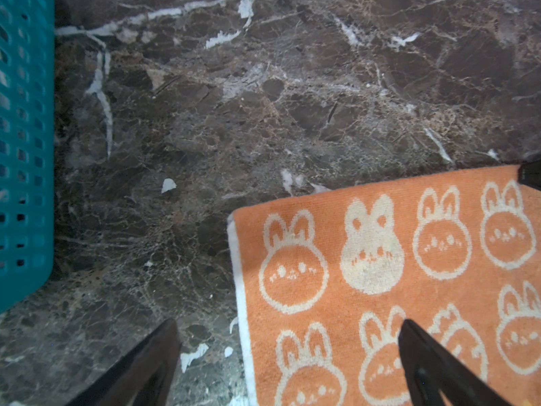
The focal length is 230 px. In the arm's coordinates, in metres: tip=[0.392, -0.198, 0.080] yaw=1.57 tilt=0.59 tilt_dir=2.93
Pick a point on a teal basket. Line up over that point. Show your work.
Teal basket: at (23, 15)
Spot straight below the gripper: (271, 292)
Gap right in the image ≈ -0.141 m
Gap up in the image ≈ 0.153 m
Image right, in the arm's axes = (cos(yaw), sin(yaw)) = (cos(1.57), sin(1.57)) = (0.001, 1.000)
Image up, in the arm's axes = (-sin(yaw), cos(yaw)) = (-1.000, 0.001)
Move = gap right · image right + gap up · image up = -0.141 · (0.001, 1.000) + 0.153 · (-1.000, 0.001) = (-0.153, -0.141) m
Goal = tip + move = (0.392, -0.198) + (-0.153, -0.141) = (0.239, -0.339) m
Distance to move = √((-0.153)² + (-0.141)²) = 0.208 m
Lined up before the move (within 0.02 m)? 0.208 ≥ 0.02, so no
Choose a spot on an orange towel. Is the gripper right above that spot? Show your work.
Orange towel: at (434, 249)
Spot straight below the gripper: (271, 292)
Gap right in the image ≈ 0.126 m
Gap up in the image ≈ 0.024 m
Image right, in the arm's axes = (cos(yaw), sin(yaw)) = (cos(1.57), sin(1.57)) = (0.001, 1.000)
Image up, in the arm's axes = (-sin(yaw), cos(yaw)) = (-1.000, 0.001)
Move = gap right · image right + gap up · image up = 0.126 · (0.001, 1.000) + 0.024 · (-1.000, 0.001) = (-0.024, 0.126) m
Goal = tip + move = (0.392, -0.198) + (-0.024, 0.126) = (0.368, -0.072) m
Distance to move = √((-0.024)² + 0.126²) = 0.128 m
Lined up (within 0.02 m)? 0.128 ≥ 0.02, so no
